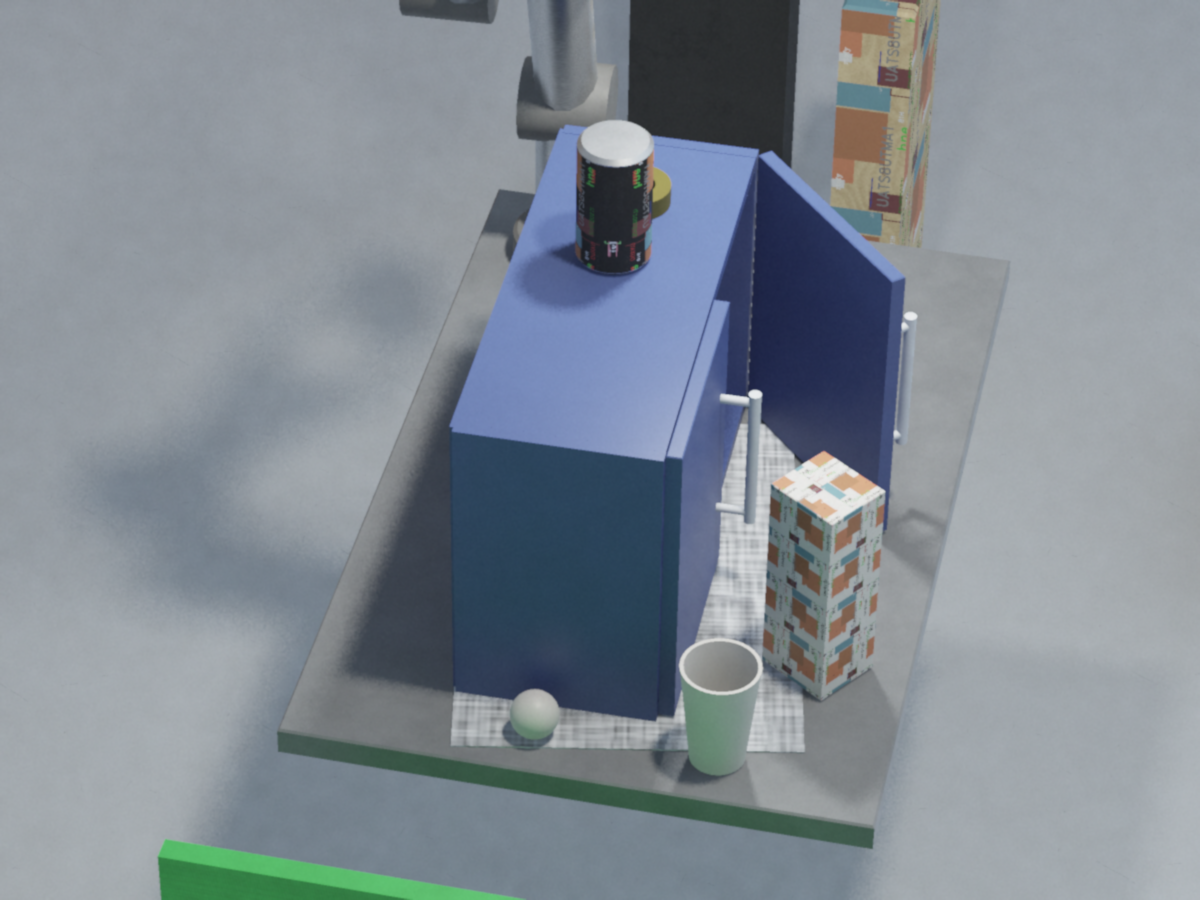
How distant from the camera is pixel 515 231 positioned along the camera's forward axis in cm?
402.5

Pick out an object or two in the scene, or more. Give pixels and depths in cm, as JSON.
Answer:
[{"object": "can", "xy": [614, 197], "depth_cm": 348.4}, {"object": "box", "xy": [822, 575], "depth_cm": 347.1}]

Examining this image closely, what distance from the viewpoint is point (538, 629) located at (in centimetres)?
349.4

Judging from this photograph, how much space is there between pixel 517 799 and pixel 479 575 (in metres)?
1.193

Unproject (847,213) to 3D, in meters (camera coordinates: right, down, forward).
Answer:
(0.295, -0.282, 4.898)

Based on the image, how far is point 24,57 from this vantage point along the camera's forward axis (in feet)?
18.883

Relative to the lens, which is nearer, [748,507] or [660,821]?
[748,507]

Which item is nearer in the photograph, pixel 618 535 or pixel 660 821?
pixel 618 535

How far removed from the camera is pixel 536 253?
3564 millimetres

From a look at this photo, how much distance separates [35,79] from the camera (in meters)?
5.714

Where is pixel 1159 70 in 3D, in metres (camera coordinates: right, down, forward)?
(0.786, -0.533, 5.765)

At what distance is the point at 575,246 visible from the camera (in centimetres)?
355.6

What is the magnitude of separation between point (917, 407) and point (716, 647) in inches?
19.68

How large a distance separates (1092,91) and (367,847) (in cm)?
176.7

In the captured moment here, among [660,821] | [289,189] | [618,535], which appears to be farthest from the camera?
[289,189]

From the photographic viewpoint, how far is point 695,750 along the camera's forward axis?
347.4 cm

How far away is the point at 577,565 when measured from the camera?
3439 mm

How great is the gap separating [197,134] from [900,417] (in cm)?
213.2
